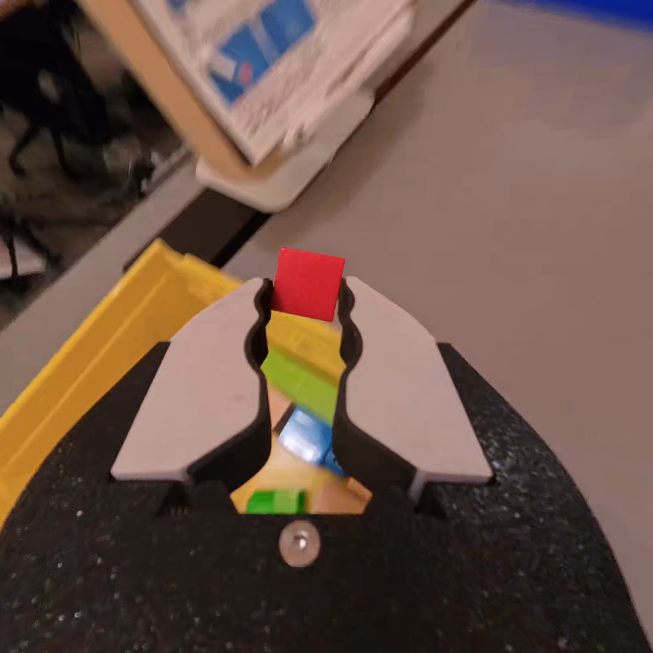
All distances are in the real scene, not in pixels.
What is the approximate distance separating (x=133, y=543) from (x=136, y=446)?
0.066 feet

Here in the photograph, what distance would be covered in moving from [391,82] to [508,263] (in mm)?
321

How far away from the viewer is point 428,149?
0.408 metres

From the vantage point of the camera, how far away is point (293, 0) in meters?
0.271

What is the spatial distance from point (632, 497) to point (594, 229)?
231 mm

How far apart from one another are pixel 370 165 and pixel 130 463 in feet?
1.391

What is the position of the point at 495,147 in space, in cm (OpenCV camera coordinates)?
(19.2, -20.7, 39.6)

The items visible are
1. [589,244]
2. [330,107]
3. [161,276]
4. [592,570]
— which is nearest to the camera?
[592,570]

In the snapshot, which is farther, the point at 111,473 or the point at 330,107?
the point at 330,107

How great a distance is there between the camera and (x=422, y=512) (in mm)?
68

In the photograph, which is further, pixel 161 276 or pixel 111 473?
pixel 161 276

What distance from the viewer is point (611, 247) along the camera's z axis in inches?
12.98

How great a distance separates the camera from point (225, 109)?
257mm

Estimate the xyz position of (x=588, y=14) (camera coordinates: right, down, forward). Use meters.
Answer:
(0.349, -0.420, 0.463)

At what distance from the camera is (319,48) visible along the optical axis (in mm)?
296

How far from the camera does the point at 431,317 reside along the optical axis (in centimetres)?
32.5

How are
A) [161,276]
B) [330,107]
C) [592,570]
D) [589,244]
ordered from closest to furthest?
[592,570], [161,276], [330,107], [589,244]

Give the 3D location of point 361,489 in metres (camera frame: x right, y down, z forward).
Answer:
(0.024, 0.116, 0.253)

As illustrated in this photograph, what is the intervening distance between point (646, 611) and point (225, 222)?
47.4 cm

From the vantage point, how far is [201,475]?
0.063 m

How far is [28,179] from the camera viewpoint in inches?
67.32

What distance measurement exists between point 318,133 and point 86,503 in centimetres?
48.2
